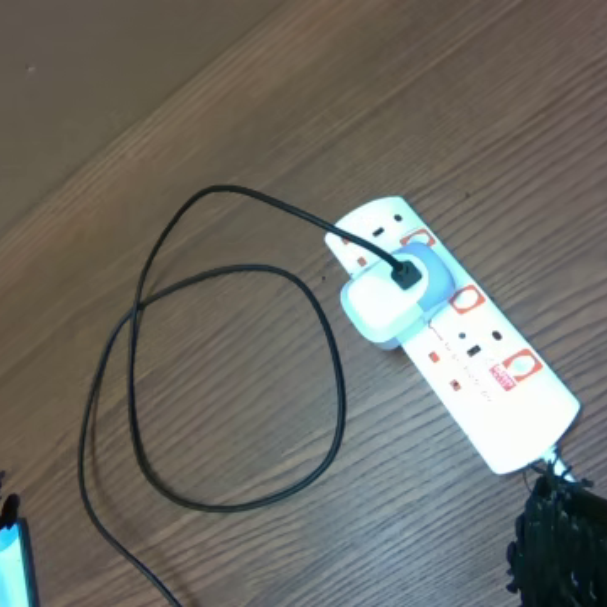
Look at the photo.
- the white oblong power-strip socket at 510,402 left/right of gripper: Right
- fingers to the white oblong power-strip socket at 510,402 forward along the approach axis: 20 centimeters
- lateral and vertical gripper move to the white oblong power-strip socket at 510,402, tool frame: Right 15 centimeters, down 12 centimeters
